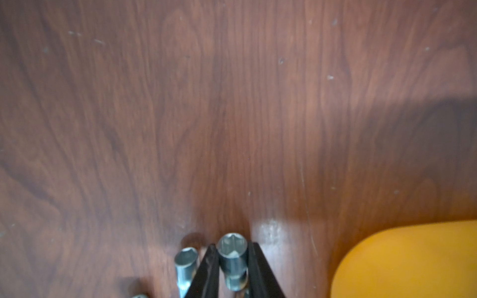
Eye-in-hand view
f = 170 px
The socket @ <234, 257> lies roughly 1 centimetre from the fingertips.
